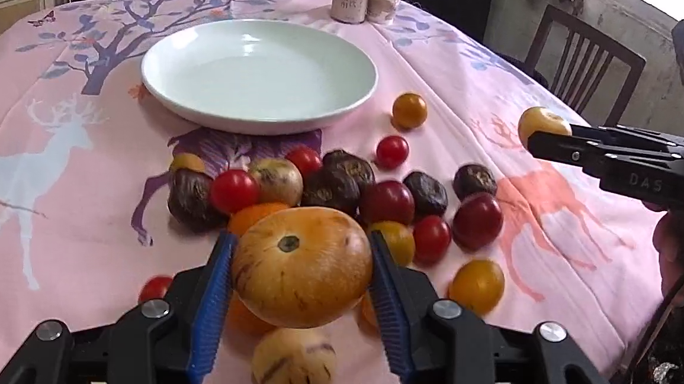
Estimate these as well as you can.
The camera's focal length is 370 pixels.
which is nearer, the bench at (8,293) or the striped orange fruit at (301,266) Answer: striped orange fruit
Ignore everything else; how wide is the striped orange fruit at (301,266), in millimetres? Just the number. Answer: 40
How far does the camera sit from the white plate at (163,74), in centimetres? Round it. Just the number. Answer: 37
